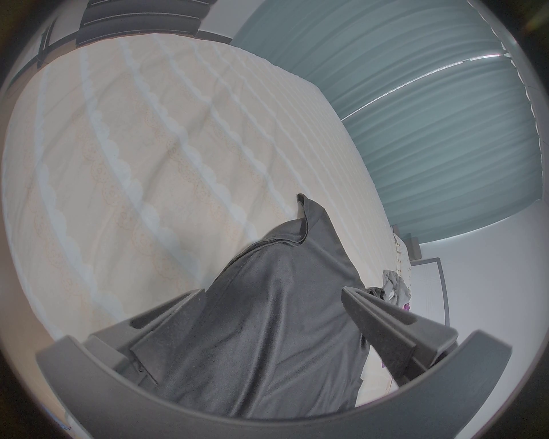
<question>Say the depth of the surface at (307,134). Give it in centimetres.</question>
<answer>37.6</answer>
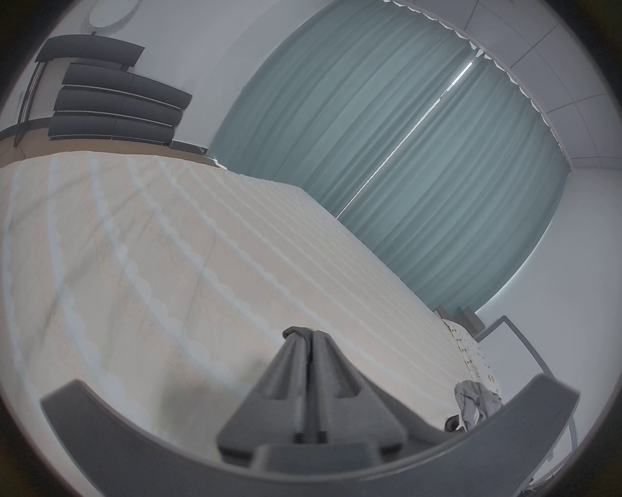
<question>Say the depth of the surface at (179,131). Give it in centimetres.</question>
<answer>117.3</answer>
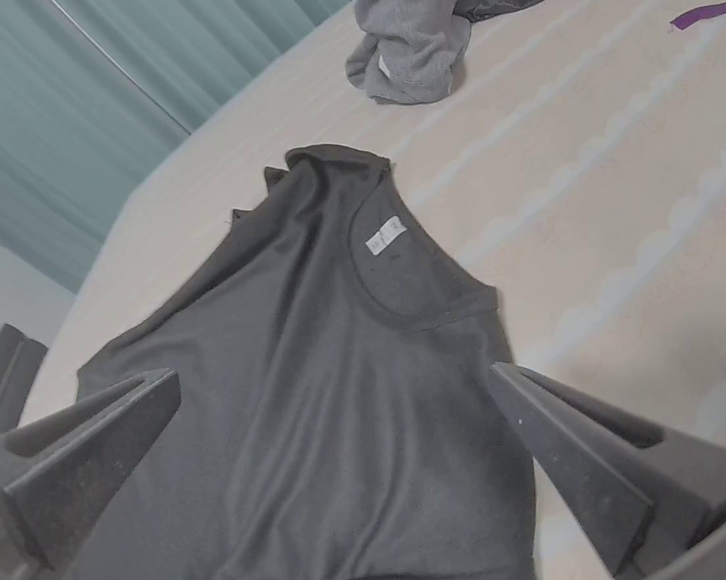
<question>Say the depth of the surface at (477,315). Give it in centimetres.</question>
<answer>19.0</answer>
